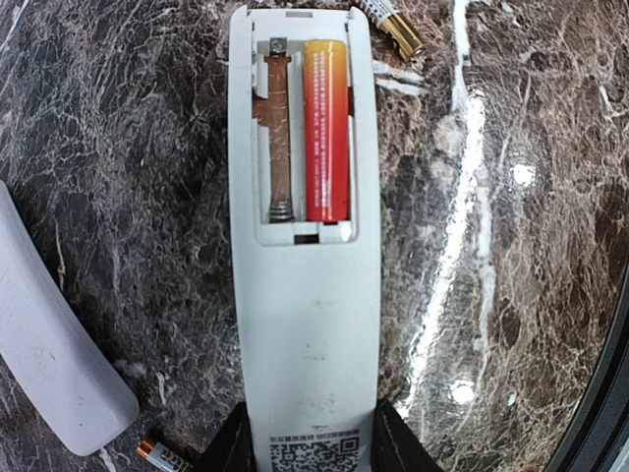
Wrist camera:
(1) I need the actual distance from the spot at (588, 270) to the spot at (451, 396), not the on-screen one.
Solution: 7.4 cm.
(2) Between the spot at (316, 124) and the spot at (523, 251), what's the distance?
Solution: 8.6 cm.
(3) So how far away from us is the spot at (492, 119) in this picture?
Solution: 10.1 cm.
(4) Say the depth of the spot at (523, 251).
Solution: 10.3 cm.
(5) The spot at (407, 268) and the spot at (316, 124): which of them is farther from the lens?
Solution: The spot at (407, 268).
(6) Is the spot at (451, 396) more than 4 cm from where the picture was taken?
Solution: Yes.
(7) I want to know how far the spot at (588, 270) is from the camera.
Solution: 10.0 cm.
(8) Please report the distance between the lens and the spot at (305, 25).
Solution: 7.3 cm.
